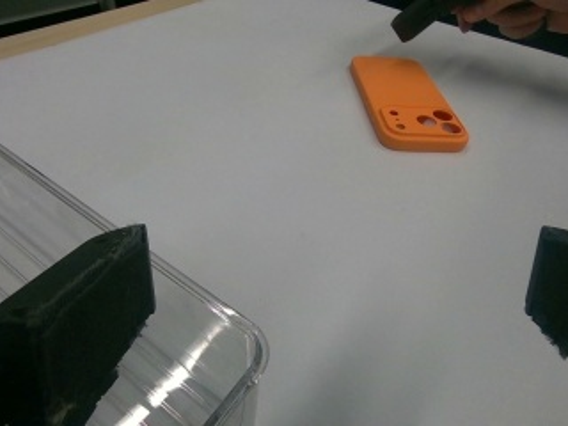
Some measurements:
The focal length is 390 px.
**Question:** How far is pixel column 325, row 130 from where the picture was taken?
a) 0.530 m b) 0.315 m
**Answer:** b

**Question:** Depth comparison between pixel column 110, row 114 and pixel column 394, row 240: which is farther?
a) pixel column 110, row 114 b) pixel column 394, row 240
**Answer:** a

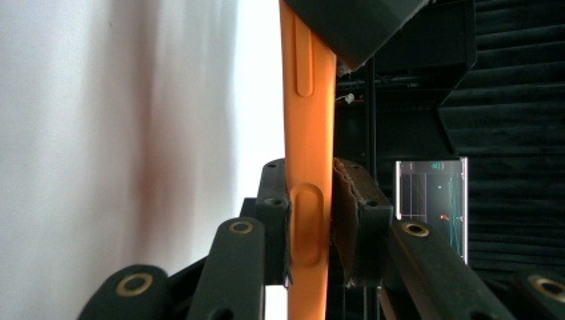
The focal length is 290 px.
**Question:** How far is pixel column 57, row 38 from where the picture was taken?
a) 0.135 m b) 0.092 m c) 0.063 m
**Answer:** b

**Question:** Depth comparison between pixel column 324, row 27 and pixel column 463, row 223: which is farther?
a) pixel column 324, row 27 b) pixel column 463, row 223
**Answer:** b

